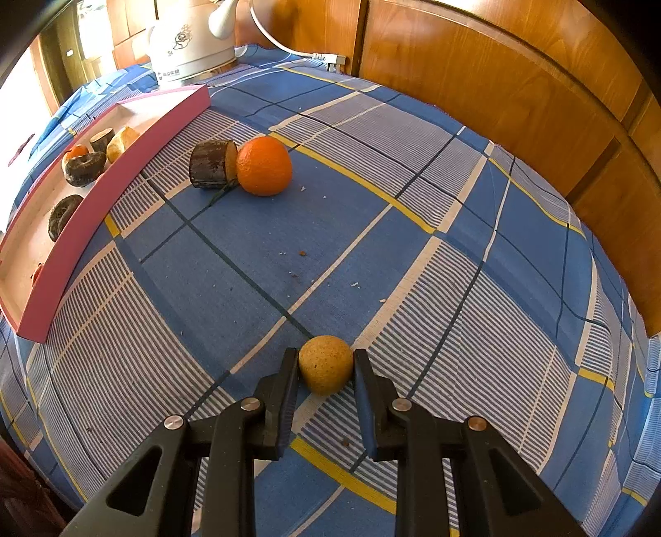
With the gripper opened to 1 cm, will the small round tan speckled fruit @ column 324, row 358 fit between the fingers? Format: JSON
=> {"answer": false}
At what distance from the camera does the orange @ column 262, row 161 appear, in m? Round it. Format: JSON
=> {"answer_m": 0.14}
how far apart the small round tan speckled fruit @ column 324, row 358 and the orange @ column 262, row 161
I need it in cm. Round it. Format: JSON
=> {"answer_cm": 12}
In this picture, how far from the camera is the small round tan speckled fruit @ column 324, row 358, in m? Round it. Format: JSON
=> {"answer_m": 0.11}
